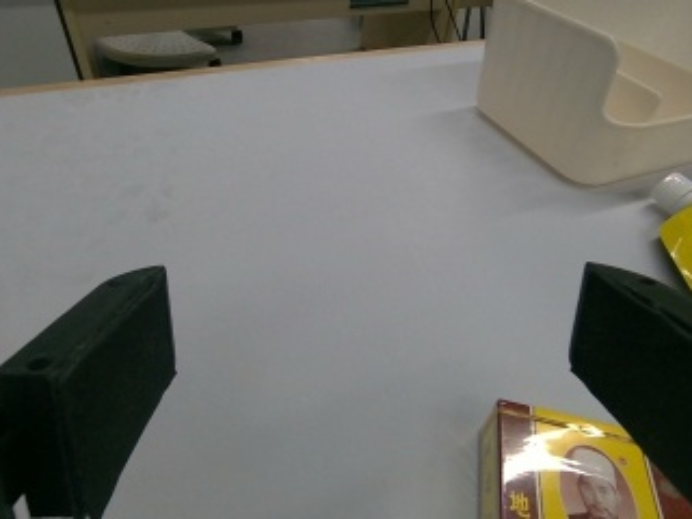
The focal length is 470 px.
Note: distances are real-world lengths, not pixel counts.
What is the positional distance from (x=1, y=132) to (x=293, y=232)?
0.220 m

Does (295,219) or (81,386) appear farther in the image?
(295,219)

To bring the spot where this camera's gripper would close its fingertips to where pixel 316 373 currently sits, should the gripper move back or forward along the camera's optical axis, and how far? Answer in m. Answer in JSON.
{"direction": "forward", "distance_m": 0.081}

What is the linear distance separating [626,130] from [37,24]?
1.320m

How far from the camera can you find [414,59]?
45.5 cm

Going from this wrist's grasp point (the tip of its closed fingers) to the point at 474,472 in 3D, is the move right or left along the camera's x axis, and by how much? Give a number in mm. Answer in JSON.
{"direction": "right", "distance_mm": 42}

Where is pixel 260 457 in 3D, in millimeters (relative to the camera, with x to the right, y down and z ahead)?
(-31, 71, 167)

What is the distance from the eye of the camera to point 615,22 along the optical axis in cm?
39.7

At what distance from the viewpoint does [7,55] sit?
1.099 metres

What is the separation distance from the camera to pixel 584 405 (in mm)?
195

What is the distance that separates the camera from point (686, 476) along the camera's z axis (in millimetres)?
74

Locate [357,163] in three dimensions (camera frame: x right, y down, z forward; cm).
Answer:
(0.7, -6.4, 31.3)

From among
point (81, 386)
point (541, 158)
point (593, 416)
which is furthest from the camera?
point (541, 158)

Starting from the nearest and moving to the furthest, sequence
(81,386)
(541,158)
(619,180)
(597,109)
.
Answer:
(81,386) → (597,109) → (619,180) → (541,158)

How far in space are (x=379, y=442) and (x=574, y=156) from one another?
0.225 metres

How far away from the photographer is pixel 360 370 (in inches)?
7.77

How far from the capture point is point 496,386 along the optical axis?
19.8cm

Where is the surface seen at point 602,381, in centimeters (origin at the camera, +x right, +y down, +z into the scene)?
(4.9, 2.3, 9.2)

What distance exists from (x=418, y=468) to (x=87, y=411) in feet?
0.441

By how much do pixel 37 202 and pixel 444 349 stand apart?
0.234m

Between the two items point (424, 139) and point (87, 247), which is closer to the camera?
point (87, 247)

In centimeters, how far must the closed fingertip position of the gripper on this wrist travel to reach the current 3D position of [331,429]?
8.6

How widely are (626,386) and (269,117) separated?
0.311m

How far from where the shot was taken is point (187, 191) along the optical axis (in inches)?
10.82

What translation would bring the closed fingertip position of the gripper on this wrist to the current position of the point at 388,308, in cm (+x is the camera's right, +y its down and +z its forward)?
(1.6, 1.6, 11.0)

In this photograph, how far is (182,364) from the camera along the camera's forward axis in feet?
0.627
